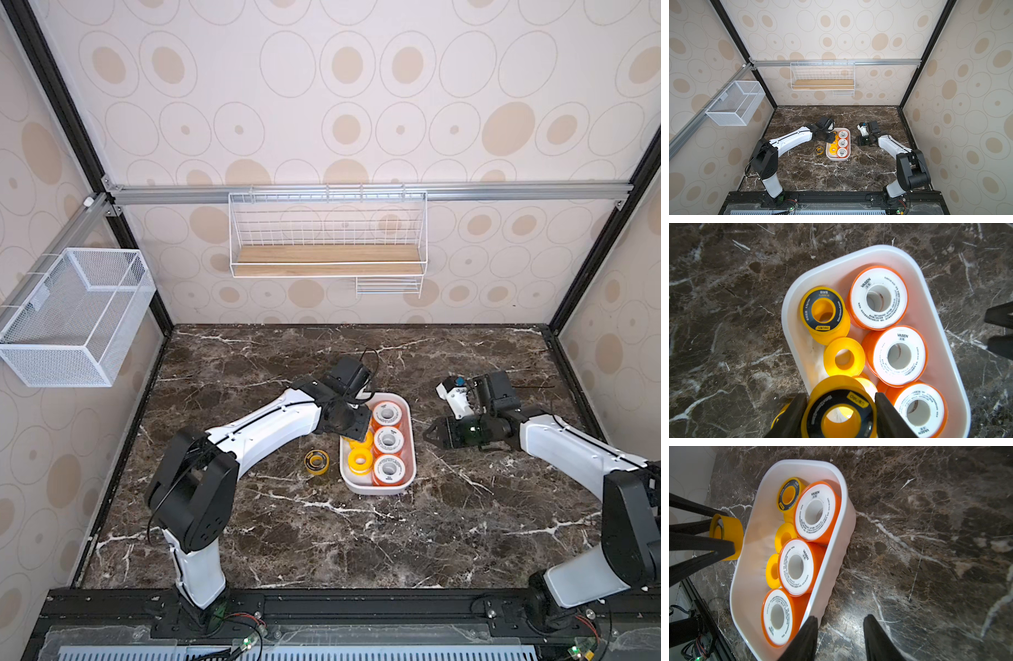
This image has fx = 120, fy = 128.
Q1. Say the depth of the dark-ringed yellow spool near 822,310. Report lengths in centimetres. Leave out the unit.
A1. 15.0

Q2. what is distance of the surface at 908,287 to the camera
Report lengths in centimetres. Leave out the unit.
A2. 15.2

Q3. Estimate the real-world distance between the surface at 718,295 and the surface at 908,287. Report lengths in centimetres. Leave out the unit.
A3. 26.1

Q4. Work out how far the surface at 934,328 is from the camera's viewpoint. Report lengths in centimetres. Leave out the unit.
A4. 14.1

